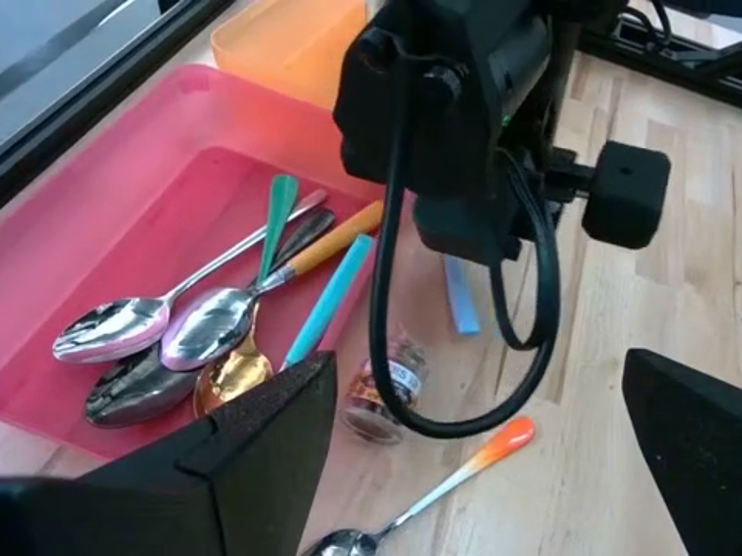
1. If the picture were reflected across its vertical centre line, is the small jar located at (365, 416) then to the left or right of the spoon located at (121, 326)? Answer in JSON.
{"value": "left"}
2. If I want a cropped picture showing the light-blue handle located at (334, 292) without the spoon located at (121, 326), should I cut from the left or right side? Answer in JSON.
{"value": "left"}
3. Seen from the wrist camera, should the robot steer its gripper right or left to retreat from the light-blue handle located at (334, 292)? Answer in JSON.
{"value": "right"}
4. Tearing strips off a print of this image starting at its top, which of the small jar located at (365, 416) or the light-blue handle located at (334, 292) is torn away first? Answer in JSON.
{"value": "the light-blue handle"}
